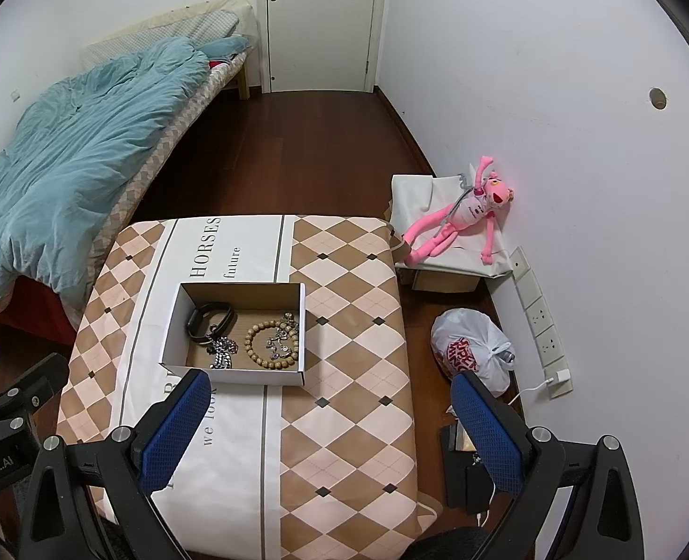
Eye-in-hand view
Give me the range from the camera to the surface at (500,350). In centimeters, please. Answer in JSON.
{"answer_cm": 69.8}
What is the direct line distance between the surface at (127,415) and the surface at (270,395) (centimeters)? Answer in JSON.
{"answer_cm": 22.9}
Compare the surface at (515,247) with the surface at (127,415): which one is closer to the camera? Answer in JSON.
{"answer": "surface at (127,415)"}
Okay, the surface at (302,518) versus the surface at (409,207): which one's closer to the camera? Answer in JSON.
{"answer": "surface at (302,518)"}
